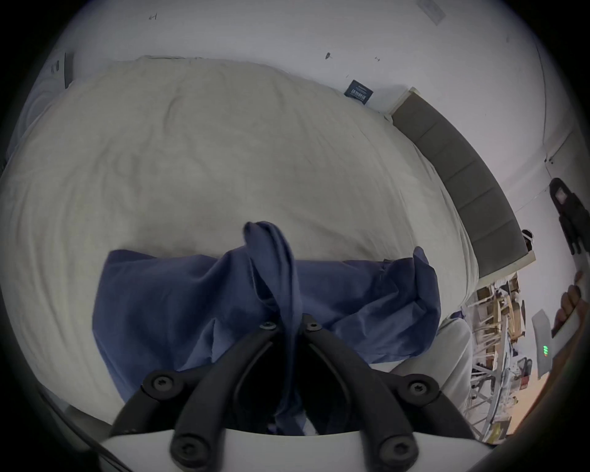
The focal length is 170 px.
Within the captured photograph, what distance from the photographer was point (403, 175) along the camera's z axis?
1.521 feet

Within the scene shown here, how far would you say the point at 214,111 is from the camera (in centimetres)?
24.0

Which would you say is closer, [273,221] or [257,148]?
[273,221]

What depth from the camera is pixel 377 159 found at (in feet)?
1.375

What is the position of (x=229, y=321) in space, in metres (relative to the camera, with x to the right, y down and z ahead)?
(-0.048, 0.062, 0.113)

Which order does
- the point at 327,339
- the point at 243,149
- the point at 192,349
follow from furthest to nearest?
the point at 243,149 → the point at 192,349 → the point at 327,339

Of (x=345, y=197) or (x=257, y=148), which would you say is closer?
(x=257, y=148)

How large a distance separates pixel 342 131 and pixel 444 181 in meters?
0.643

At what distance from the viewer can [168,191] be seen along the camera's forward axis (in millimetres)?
158

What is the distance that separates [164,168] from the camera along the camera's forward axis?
0.164 meters

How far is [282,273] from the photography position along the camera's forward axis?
11.6 centimetres

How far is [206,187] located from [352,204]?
226mm

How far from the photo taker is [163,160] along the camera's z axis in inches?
6.57

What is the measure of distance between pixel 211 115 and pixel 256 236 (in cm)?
26.5

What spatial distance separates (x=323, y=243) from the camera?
8.80 inches

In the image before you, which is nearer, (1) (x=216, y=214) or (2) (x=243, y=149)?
(1) (x=216, y=214)

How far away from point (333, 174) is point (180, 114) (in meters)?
0.293

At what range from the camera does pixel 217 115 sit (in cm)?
23.7

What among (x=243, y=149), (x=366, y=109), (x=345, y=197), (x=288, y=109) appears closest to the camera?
(x=243, y=149)

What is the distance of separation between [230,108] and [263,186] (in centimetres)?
20.0

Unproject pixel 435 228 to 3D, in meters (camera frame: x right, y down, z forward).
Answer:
(0.434, -0.027, 0.429)

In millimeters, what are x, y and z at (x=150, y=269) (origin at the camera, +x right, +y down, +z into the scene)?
(-120, 27, 111)

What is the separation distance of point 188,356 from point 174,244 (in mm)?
103
